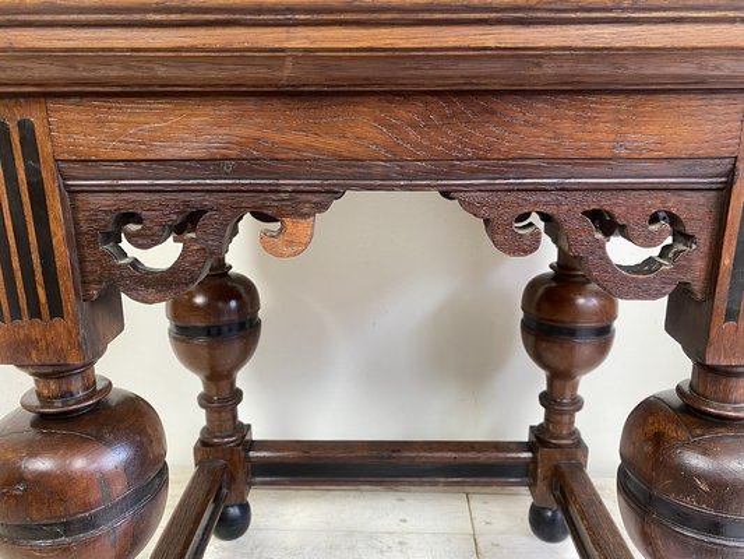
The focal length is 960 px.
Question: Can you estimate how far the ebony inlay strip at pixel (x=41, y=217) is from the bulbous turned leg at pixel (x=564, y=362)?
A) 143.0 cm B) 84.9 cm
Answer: B

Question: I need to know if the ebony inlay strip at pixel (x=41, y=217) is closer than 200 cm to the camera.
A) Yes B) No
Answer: A

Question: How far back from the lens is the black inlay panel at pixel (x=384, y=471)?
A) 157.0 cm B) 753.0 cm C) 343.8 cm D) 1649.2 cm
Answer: A

